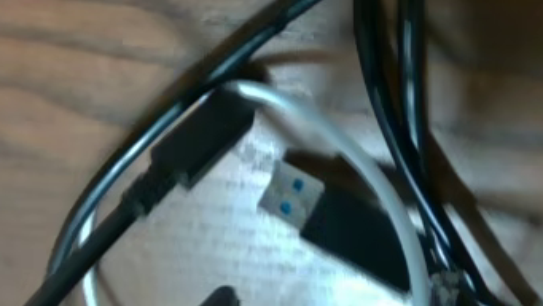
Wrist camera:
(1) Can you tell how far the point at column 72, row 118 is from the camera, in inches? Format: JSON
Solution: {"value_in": 5.3}
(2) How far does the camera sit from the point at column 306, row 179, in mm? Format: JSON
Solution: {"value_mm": 119}
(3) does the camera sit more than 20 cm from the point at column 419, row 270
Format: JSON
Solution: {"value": false}
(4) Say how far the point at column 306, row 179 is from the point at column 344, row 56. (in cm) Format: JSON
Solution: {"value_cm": 3.0}
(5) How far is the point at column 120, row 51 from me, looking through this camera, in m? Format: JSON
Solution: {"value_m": 0.122}
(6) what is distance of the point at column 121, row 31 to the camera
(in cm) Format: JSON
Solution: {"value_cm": 12.0}
